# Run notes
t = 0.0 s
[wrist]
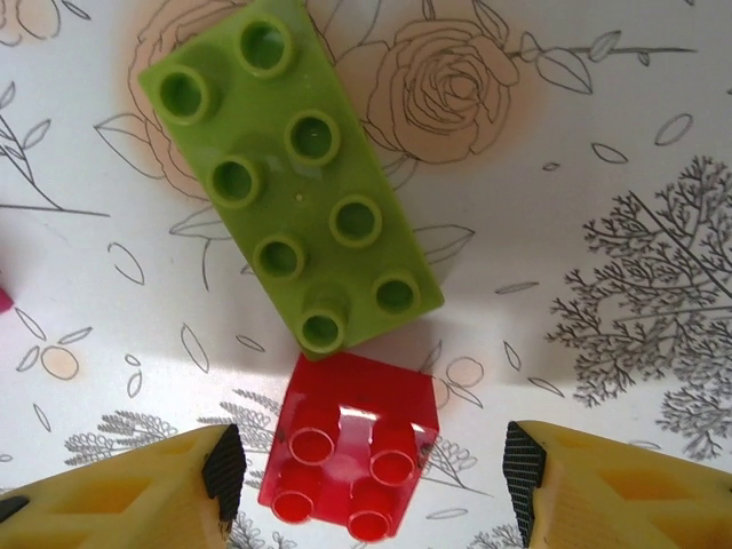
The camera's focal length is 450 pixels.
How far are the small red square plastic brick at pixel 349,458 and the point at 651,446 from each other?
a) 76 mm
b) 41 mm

a) 76 mm

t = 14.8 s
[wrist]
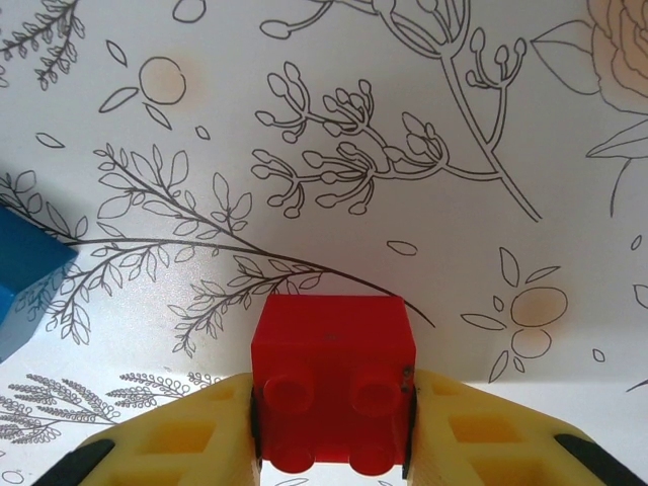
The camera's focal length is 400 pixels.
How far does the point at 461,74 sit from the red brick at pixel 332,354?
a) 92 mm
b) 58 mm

b) 58 mm

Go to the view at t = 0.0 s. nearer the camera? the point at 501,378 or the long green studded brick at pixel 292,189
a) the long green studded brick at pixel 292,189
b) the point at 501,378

a) the long green studded brick at pixel 292,189

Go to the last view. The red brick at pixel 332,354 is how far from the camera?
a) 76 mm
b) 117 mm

a) 76 mm

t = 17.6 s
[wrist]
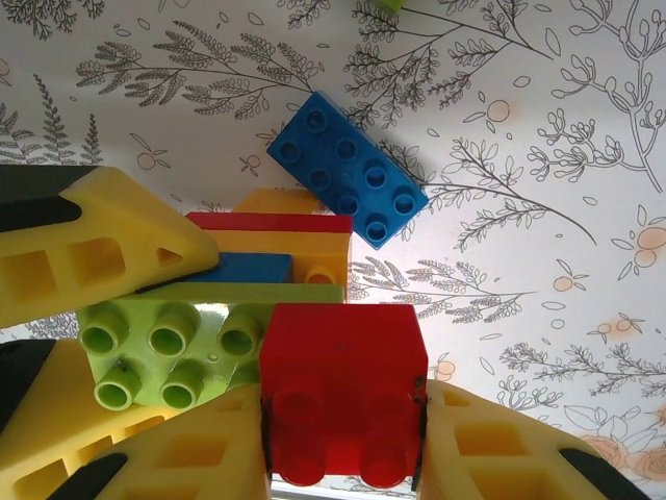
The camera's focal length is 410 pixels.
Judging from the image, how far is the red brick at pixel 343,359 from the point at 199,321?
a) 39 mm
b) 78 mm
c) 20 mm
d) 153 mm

a) 39 mm

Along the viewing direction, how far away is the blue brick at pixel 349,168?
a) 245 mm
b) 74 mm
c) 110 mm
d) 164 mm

d) 164 mm

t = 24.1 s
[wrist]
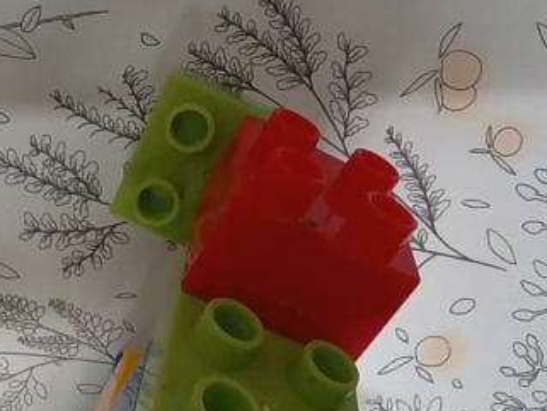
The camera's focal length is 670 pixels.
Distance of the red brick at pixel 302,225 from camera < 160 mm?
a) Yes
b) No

a) Yes

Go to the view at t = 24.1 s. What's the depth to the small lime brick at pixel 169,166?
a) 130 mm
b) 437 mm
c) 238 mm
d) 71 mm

a) 130 mm

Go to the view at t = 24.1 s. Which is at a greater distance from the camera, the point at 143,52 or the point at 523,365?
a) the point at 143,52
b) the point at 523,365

b) the point at 523,365

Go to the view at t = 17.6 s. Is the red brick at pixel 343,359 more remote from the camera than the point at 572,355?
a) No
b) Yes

a) No

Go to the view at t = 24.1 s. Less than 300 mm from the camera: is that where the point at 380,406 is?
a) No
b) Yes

b) Yes

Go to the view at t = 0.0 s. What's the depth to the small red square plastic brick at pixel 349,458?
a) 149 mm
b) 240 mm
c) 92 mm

c) 92 mm

